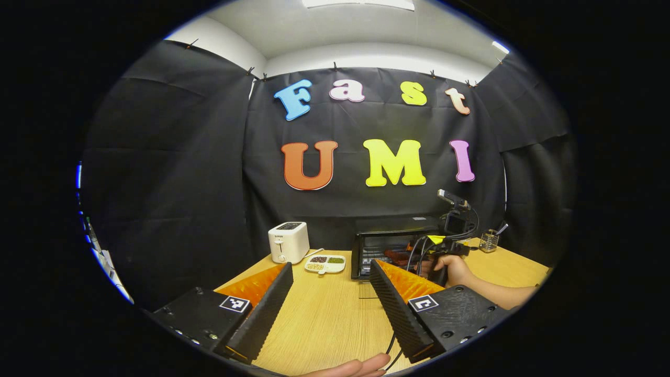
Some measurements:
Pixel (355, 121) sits 86.4 cm from the camera.
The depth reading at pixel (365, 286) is 43.1 cm.
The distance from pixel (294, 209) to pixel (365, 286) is 57.0 cm.
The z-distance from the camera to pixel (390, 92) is 84.8 cm.
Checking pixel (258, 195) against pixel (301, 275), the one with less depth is pixel (301, 275).
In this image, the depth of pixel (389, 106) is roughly 84.8 cm.
